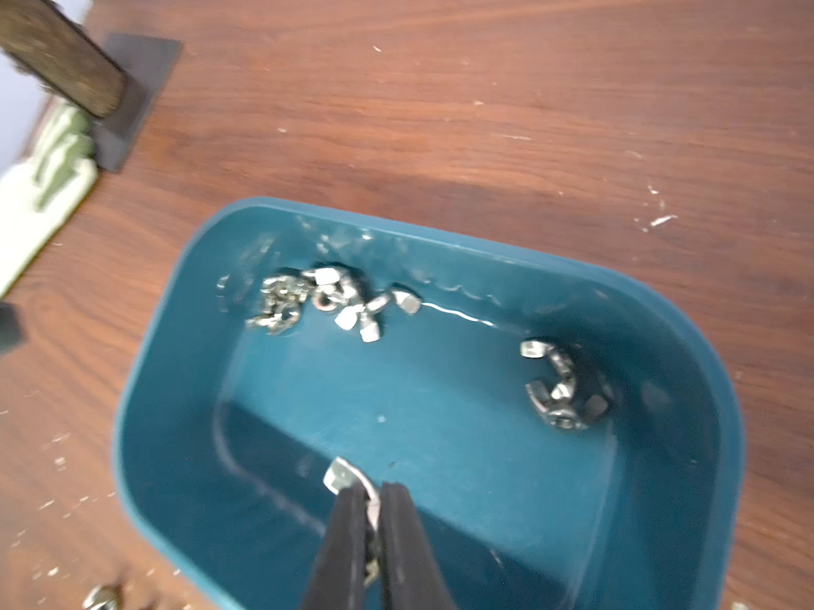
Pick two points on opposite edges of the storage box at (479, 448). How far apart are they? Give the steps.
Physical size ≈ 25.0 cm
Edge pixels: (128, 385), (739, 496)
Size in the image = sqrt((739 - 128)^2 + (496 - 385)^2) = 621 px
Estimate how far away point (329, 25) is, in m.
0.30
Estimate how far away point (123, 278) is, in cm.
32.3
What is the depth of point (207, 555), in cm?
15.7
